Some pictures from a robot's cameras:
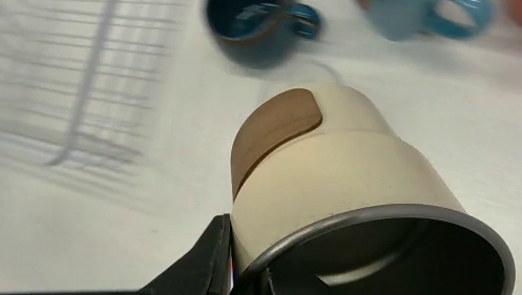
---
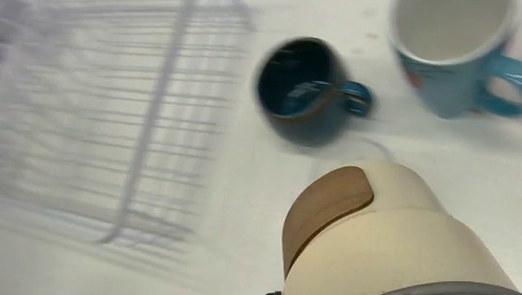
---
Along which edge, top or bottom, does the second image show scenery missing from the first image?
top

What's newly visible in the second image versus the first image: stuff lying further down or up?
up

